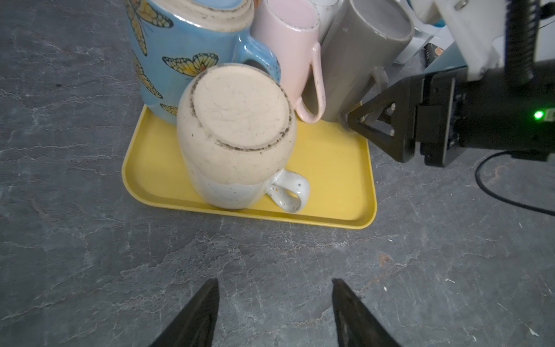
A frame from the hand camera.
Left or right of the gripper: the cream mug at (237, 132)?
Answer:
With respect to the fingers, the cream mug at (237, 132) is located on the left.
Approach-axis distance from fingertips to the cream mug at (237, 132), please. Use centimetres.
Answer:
Counting only the direction the gripper points, the cream mug at (237, 132) is ahead of the jaw tips by 5.9 centimeters.
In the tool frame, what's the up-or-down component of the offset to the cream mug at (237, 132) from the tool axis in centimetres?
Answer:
In the wrist view, the vertical jog that puts the tool tip in line with the cream mug at (237, 132) is 5.6 centimeters up.
